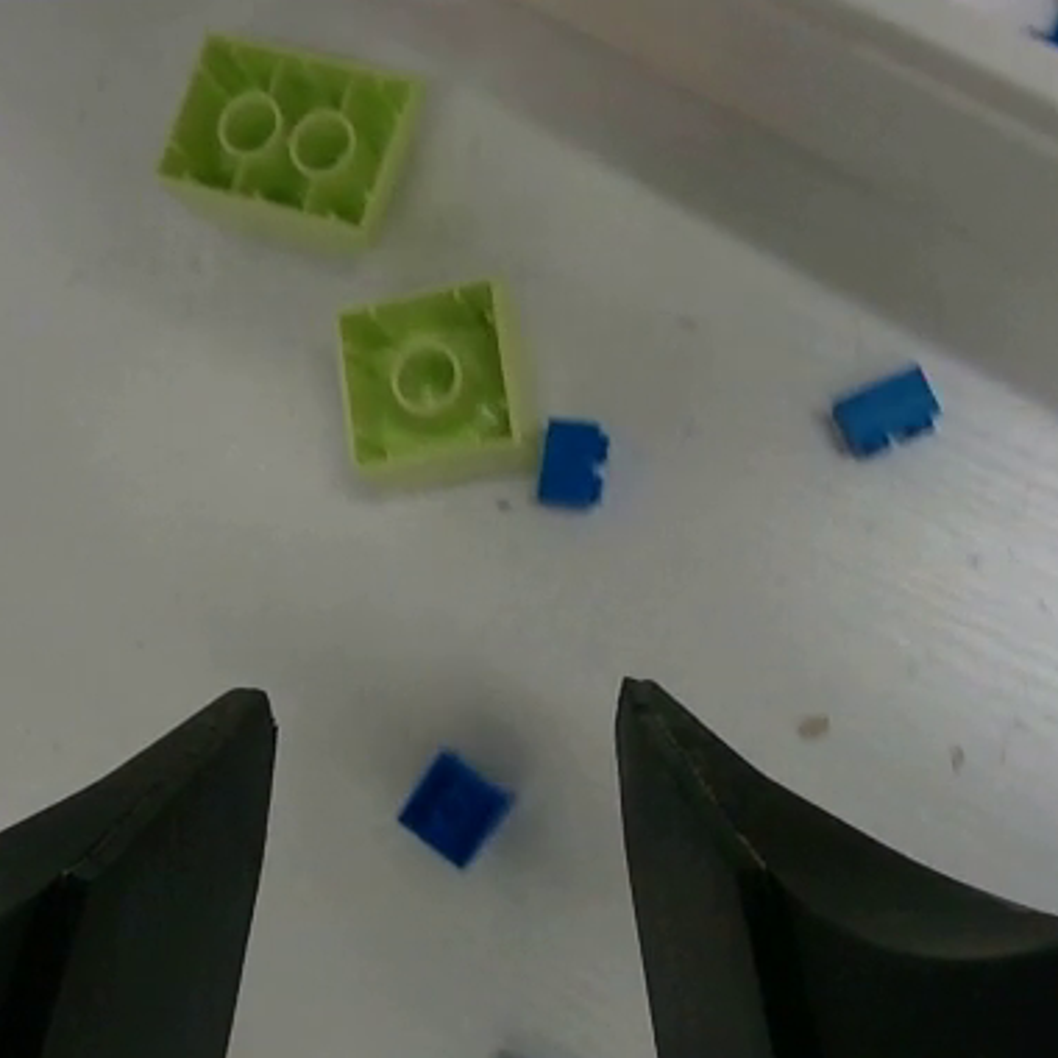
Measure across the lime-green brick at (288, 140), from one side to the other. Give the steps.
True span ≈ 3.4 cm
Edges: (260, 227), (317, 56)
Span in the image = √((317 - 260)² + (227 - 56)²) = 180 px
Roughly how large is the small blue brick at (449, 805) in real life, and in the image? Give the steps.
True span ≈ 1.6 cm
Edges: (417, 782), (490, 834)
Span in the image = √((490 - 417)² + (834 - 782)²) = 90 px
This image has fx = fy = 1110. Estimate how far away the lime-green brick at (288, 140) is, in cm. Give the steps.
Distance from the camera = focal length · true span / span in the image = 1110 · 3.4 / 180 = 21.0 cm
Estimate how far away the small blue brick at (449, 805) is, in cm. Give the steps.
Distance from the camera = focal length · true span / span in the image = 1110 · 1.6 / 90 = 19.7 cm
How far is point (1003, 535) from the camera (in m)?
0.19
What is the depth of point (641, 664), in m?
0.20
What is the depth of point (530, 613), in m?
0.21
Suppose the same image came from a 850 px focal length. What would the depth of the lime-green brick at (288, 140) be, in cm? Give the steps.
Distance from the camera = focal length · true span / span in the image = 850 · 3.4 / 180 = 16.1 cm
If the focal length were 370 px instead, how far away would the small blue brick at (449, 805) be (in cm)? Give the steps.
Distance from the camera = focal length · true span / span in the image = 370 · 1.6 / 90 = 6.6 cm
